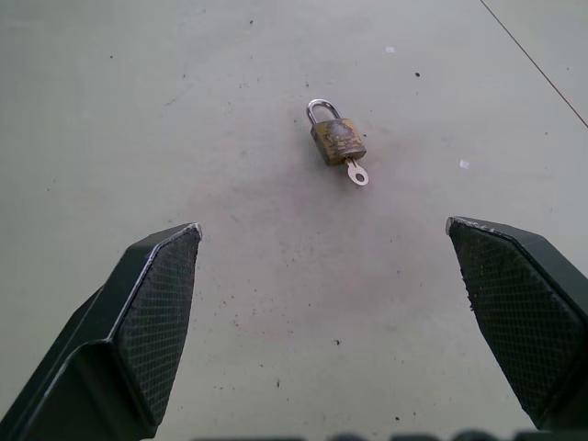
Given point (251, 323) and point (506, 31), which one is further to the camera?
point (506, 31)

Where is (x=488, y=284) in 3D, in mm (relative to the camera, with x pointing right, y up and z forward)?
(46, -15, 83)

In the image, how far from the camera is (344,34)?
0.258 m

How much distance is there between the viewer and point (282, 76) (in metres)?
0.234

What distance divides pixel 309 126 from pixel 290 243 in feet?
0.252

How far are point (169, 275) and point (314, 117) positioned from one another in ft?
0.546

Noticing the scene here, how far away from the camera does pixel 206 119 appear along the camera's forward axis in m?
0.214

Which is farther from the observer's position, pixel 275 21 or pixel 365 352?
pixel 275 21

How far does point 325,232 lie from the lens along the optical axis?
187 millimetres

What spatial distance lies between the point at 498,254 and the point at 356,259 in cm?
10.4

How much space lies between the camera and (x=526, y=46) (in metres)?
0.275

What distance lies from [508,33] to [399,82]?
0.386ft

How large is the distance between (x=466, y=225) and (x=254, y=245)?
10.8cm

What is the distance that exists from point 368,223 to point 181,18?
195mm

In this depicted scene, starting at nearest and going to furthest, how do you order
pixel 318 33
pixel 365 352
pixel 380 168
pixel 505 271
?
pixel 505 271 < pixel 365 352 < pixel 380 168 < pixel 318 33

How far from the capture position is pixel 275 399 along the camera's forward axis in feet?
0.482

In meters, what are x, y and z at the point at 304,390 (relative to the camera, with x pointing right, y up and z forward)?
(0.006, -0.071, 0.150)

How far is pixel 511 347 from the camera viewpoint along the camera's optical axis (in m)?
0.075

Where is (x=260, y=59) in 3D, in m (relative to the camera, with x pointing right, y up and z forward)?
(-0.019, 0.107, 0.240)

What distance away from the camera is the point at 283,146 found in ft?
0.688

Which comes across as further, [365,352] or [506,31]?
[506,31]

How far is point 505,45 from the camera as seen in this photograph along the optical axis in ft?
0.895

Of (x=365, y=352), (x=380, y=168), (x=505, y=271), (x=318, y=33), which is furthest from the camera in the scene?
(x=318, y=33)
